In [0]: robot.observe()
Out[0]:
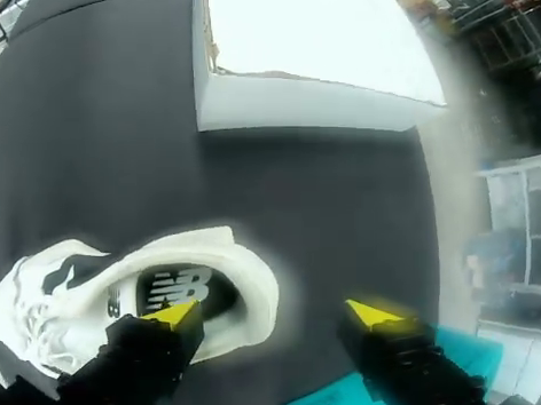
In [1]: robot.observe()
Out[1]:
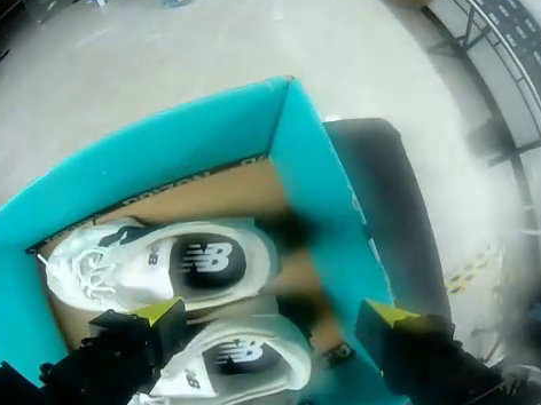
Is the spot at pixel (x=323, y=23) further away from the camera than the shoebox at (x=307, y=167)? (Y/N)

Y.

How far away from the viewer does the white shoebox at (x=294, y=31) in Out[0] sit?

The range from the camera to the white shoebox at (x=294, y=31) in Out[0] is 0.164 m.

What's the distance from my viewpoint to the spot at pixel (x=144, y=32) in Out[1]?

The depth of the spot at pixel (x=144, y=32) in Out[1] is 1.192 m.

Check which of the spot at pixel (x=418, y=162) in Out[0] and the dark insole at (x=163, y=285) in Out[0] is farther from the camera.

Checking the spot at pixel (x=418, y=162) in Out[0] against the dark insole at (x=163, y=285) in Out[0], the farther from the camera turns out to be the spot at pixel (x=418, y=162) in Out[0].

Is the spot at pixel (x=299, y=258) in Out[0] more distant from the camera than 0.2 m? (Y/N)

Y.

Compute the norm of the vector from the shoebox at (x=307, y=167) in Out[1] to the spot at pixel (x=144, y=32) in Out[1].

The Euclidean distance from the shoebox at (x=307, y=167) in Out[1] to the spot at pixel (x=144, y=32) in Out[1] measures 1.768 m.

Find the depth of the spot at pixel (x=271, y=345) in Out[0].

The estimated depth of the spot at pixel (x=271, y=345) in Out[0] from the camera is 0.225 m.

